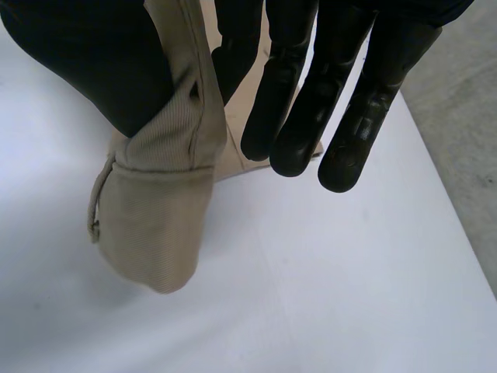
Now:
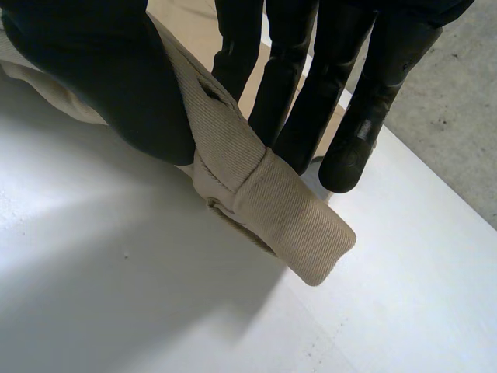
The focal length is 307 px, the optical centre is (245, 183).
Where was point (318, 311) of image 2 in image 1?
[285, 297]
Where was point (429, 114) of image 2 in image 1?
[478, 168]
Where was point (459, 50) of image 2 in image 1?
out of view
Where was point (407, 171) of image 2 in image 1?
[429, 213]
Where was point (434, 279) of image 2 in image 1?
[391, 309]
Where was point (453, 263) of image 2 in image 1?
[419, 304]
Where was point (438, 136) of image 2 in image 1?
[478, 191]
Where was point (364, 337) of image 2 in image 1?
[309, 324]
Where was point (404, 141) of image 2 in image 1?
[444, 183]
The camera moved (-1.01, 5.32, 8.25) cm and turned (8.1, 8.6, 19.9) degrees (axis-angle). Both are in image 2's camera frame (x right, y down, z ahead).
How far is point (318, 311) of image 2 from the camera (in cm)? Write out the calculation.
Same point in image 1: (285, 297)
Lens distortion: small
Corrected for the turn = (285, 297) rotated by (-8.1, -8.6, -19.9) degrees = (286, 332)
Parallax in x = 286 - 318 = -32 px
Pixels from centre = 286 - 245 = 41 px
Depth = (focal length × move right - pixels from centre × move ahead) / parallax = (307 × (-1.01) - 41 × 8.25) / (-32) = (-310.07 - 338.25) / (-32) = -648.32 / (-32) = 20.3 cm
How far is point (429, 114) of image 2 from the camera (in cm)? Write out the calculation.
Same point in image 1: (478, 168)
Lens distortion: small
Corrected for the turn = (478, 168) rotated by (-8.1, -8.6, -19.9) degrees = (401, 147)
Parallax in y = 147 - 114 = 33 px
Pixels from centre = 147 - 183 = -36 px
Depth = (focal length × move down - pixels from centre × move ahead) / parallax = (307 × 5.32 - (-36) × 8.25) / 33 = (1633.24 - (-297)) / 33 = 1930.24 / 33 = 58.5 cm
